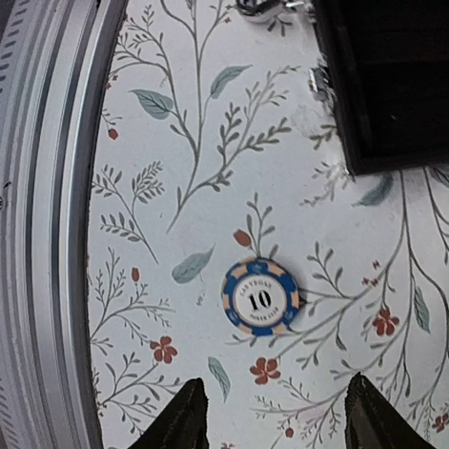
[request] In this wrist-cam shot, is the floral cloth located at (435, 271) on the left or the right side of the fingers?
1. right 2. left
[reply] 1
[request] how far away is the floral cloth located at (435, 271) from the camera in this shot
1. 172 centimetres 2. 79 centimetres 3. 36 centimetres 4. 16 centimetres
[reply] 4
